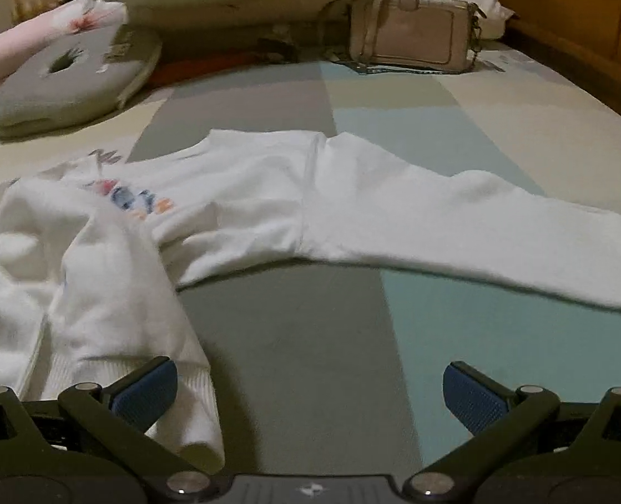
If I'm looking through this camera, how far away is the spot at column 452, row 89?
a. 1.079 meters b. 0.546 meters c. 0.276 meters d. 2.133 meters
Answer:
b.
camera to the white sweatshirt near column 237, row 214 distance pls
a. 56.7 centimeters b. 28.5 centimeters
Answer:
b.
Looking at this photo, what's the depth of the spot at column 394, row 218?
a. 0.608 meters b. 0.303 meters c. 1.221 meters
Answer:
b.
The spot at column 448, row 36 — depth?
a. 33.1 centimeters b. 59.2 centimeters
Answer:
b.
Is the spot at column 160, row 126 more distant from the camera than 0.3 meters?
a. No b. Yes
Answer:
b.
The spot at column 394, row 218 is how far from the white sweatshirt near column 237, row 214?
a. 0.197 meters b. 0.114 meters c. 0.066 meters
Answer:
b.
